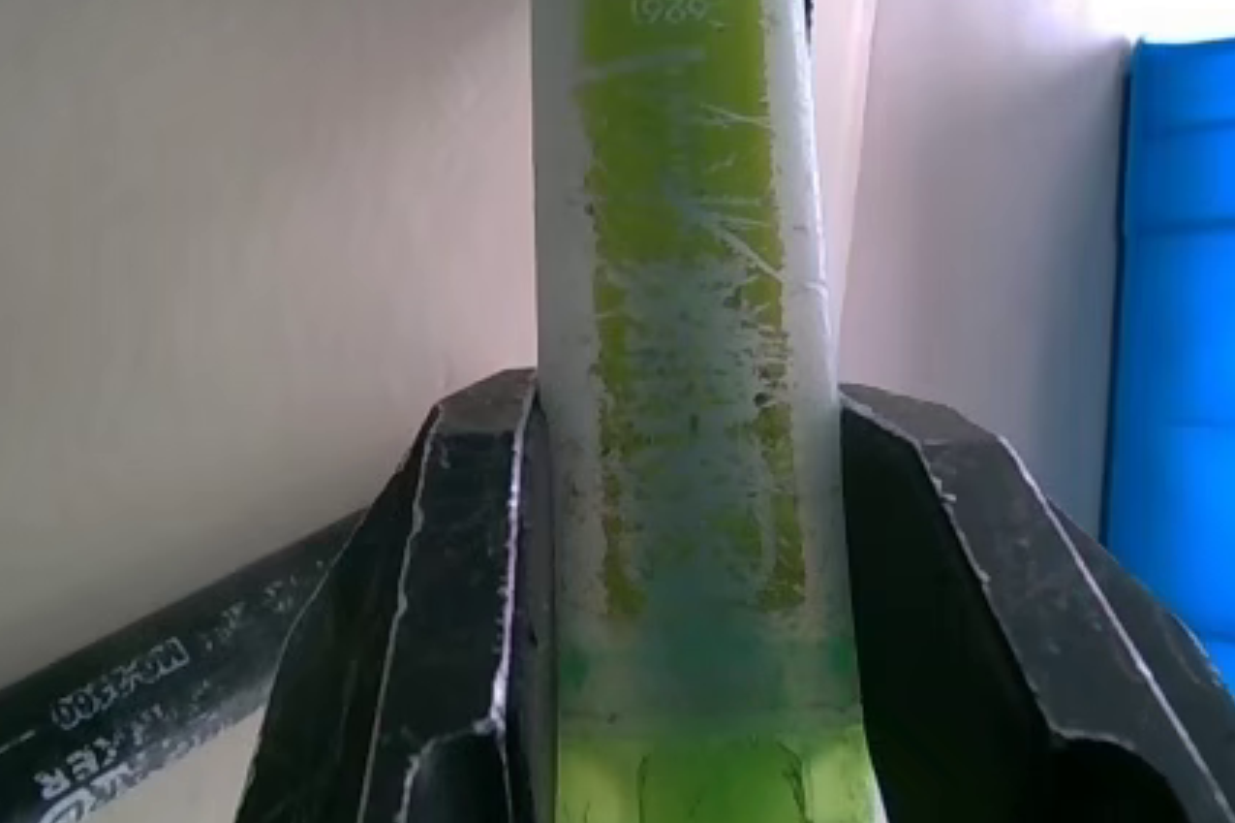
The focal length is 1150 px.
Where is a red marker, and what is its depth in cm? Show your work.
Location: (59, 740)
Edges: (33, 676), (98, 806)
Apparent size = sqrt((98 - 33)**2 + (806 - 676)**2) = 145 px
Actual size ~ 1.7 cm
Depth = focal length * actual size / apparent size = 1150 * 1.7 / 145 = 13.5 cm
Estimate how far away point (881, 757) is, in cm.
7.7
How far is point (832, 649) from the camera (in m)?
0.081
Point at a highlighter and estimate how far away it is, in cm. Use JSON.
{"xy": [687, 292], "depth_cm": 8.8}
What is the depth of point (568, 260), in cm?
9.1
